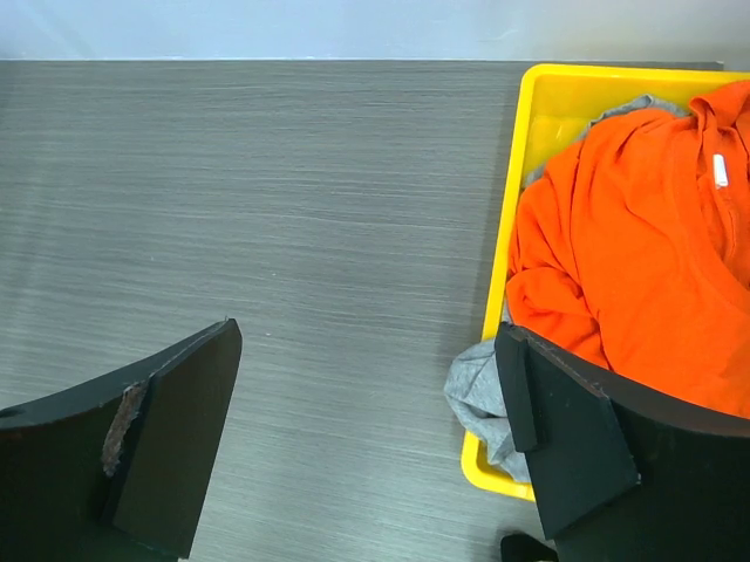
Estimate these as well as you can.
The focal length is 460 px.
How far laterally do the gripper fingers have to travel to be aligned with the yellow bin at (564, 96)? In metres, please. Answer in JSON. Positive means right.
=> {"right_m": 0.180}
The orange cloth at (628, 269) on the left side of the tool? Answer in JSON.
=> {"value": false}
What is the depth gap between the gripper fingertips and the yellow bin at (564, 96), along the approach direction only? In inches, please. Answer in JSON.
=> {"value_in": 13.1}
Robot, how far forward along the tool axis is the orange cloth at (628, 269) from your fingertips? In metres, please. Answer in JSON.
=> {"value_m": 0.154}
